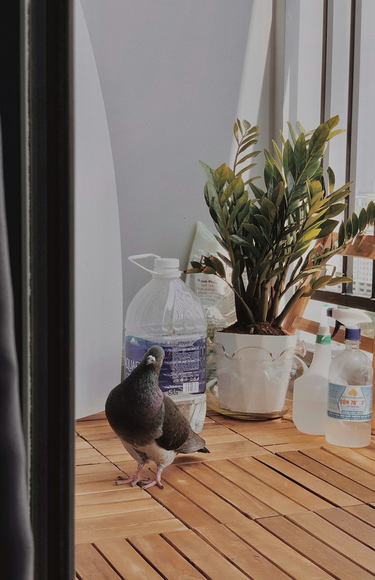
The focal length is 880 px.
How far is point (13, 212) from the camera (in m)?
0.86
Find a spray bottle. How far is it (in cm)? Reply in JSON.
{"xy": [314, 385], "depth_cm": 172.8}
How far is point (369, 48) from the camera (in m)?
1.93
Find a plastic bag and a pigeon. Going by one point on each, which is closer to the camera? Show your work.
Plastic bag: at (211, 283), depth ≈ 197.2 cm
Pigeon: at (150, 421), depth ≈ 146.4 cm
Comparison: 146.4 < 197.2
Closer: pigeon
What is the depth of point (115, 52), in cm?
192.9
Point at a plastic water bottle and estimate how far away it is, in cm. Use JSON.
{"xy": [173, 334], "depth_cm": 181.7}
